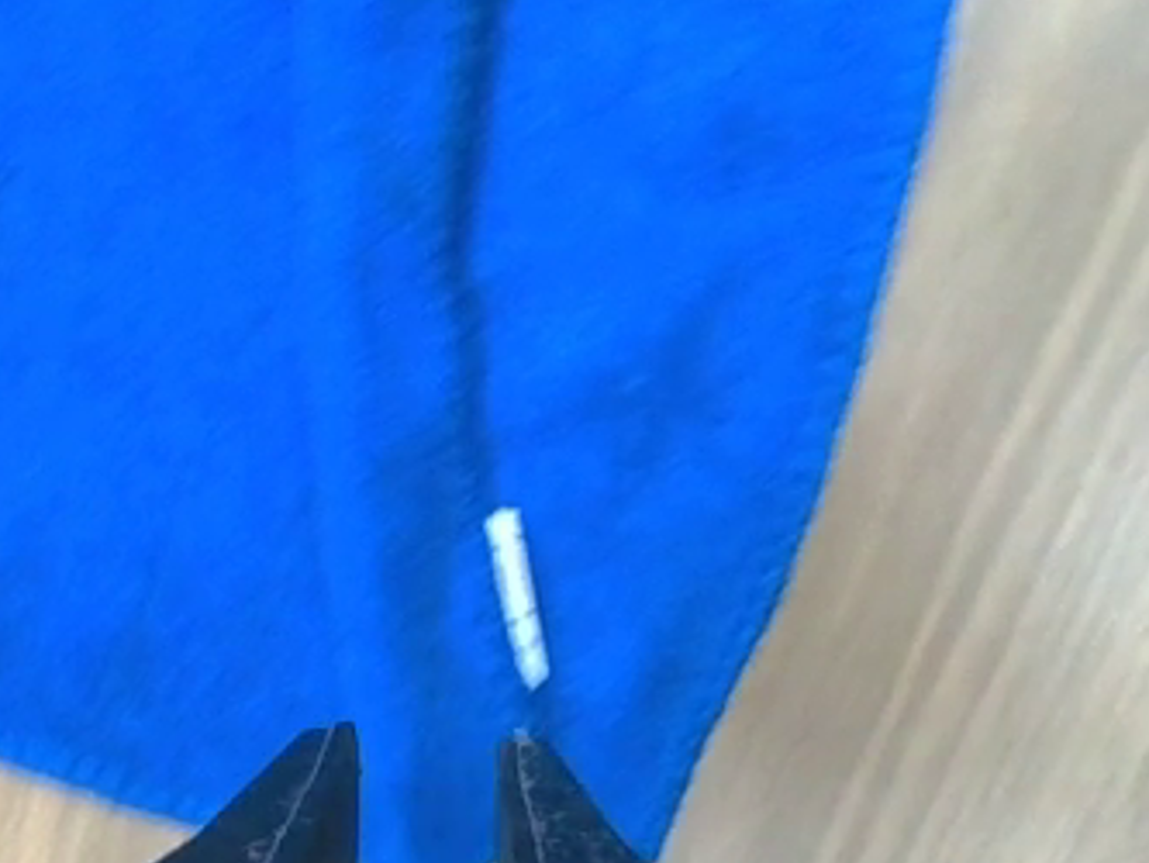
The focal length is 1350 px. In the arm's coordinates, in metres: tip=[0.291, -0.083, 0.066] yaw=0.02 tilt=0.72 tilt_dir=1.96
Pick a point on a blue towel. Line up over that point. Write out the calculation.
Blue towel: at (401, 157)
Spot straight below the gripper: (541, 647)
Error right in the picture ≈ -0.019 m
Error up in the picture ≈ 0.067 m
Picture right, in the arm's axes = (cos(yaw), sin(yaw)) = (cos(0.02), sin(0.02)) = (1.000, 0.020)
Picture up, in the arm's axes = (-sin(yaw), cos(yaw)) = (-0.020, 1.000)
Move = error right × picture right + error up × picture up = -0.019 × (1.000, 0.020) + 0.067 × (-0.020, 1.000) = (-0.020, 0.067) m
Goal = tip + move = (0.291, -0.083) + (-0.020, 0.067) = (0.271, -0.016) m
Length of the move = √((-0.020)² + 0.067²) = 0.070 m
Lined up to begin with (within 0.02 m)? 0.070 ≥ 0.02, so no
